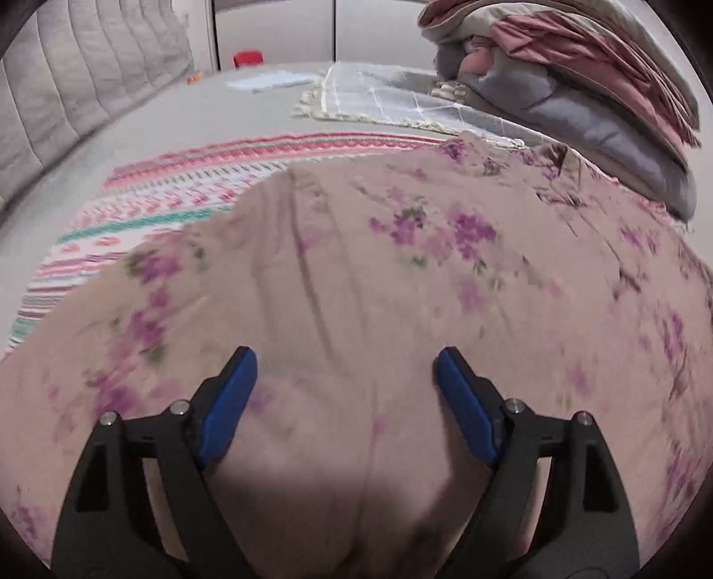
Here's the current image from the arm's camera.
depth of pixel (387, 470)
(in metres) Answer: The range from the camera to pixel (387, 470) is 0.076m.
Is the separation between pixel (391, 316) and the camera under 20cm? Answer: Yes
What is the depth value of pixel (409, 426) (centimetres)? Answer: From where the picture was taken, pixel (409, 426) is about 8.7cm away.
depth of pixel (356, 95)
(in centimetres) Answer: From the lens, pixel (356, 95) is about 41.4cm away.
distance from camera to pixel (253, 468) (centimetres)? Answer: The estimated depth of pixel (253, 468) from the camera is 7.4cm.
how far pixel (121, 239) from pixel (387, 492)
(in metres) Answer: The direct distance between pixel (121, 239) and pixel (387, 492) works out to 0.249m.
